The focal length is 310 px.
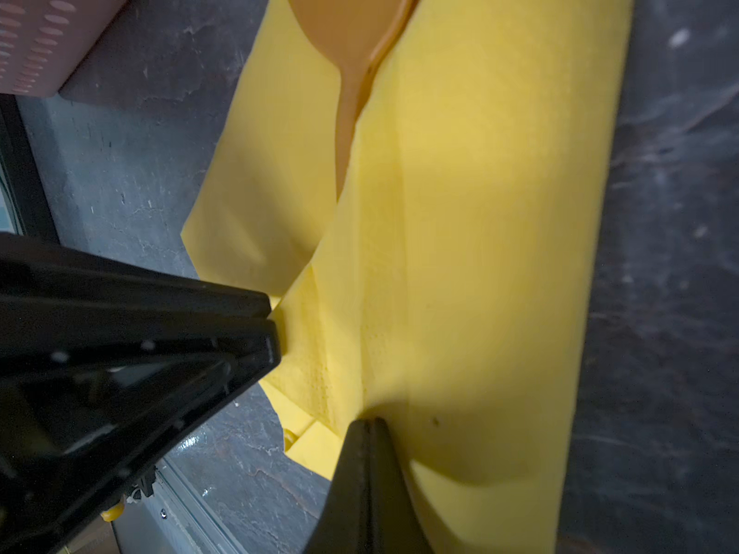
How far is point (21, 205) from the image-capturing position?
34.9cm

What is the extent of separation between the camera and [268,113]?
10.4cm

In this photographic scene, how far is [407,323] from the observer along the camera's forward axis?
0.08 meters

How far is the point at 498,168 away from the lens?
61mm

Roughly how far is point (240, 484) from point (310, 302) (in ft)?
0.52

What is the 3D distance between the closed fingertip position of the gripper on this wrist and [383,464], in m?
0.02

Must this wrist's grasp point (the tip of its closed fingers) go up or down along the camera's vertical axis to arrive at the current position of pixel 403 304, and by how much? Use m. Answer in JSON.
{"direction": "up", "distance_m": 0.041}

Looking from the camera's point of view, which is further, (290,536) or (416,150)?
(290,536)

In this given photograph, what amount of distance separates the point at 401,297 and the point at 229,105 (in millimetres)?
102

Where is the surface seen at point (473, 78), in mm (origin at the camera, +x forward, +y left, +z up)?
(59, -20, 36)

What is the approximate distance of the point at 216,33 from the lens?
4.56 inches

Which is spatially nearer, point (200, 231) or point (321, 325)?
point (321, 325)

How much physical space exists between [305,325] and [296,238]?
2.9 centimetres

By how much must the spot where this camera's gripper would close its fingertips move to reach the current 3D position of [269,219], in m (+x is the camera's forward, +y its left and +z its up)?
(0.021, 0.037, 0.068)

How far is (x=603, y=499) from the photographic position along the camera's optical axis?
0.241ft

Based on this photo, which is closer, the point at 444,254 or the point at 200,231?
the point at 444,254

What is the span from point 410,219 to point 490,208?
0.02 m

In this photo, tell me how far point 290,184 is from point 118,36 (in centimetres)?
15.9

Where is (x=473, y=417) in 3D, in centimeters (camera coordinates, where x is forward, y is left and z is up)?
(7.7, -2.5, -3.2)

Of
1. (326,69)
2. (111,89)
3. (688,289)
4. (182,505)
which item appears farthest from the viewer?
(182,505)

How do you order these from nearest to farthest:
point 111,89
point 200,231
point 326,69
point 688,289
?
point 688,289 < point 326,69 < point 200,231 < point 111,89

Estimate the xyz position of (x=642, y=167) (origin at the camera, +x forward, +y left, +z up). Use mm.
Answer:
(56, -50, 19)

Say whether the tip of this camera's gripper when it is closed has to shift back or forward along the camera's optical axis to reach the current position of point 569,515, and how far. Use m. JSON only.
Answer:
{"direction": "back", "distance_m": 0.017}

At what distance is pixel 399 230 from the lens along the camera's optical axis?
76 mm

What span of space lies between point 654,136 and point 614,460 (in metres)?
0.06

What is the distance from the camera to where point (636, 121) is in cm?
5.5

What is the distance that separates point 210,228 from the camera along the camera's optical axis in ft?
0.48
